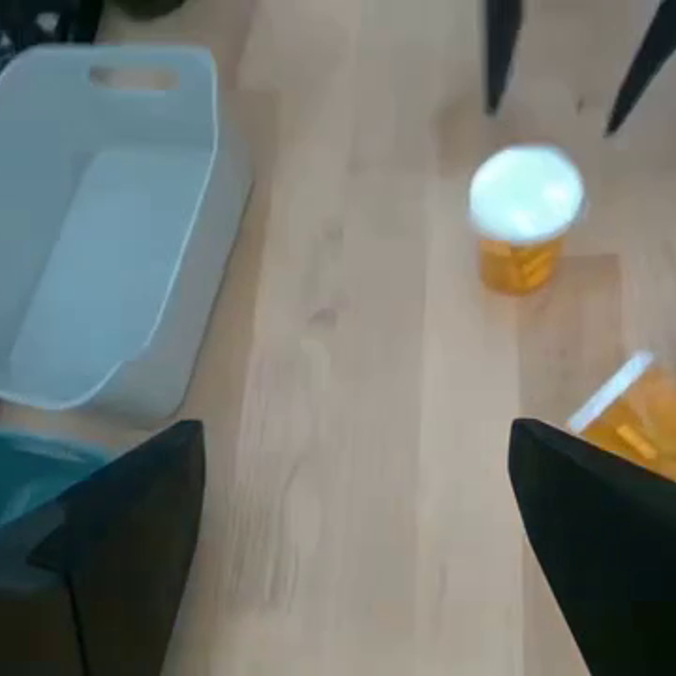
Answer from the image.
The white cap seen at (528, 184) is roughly 0.045 m across.
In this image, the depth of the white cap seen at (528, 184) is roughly 0.254 m.
